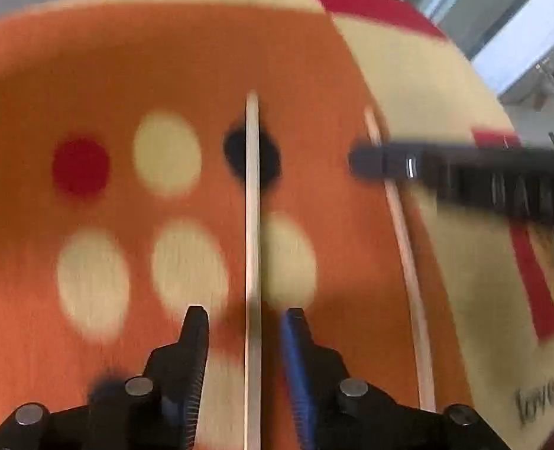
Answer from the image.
Please give distance of the point at (74, 265) from the point at (35, 104). I need it in centimetres.
Estimated: 8.6 centimetres.
Give me the range from the camera to the point at (109, 408). I need it in centimetres.
It's roughly 6.6 centimetres from the lens.
dist the point at (482, 272) to the point at (109, 408), in centimetres?
20.3 centimetres
From the camera, how far is the point at (482, 272), in centimetres?
About 19.1 centimetres.
Give me the depth of the point at (35, 104). I need it in centimetres.
Maybe 14.2 centimetres.
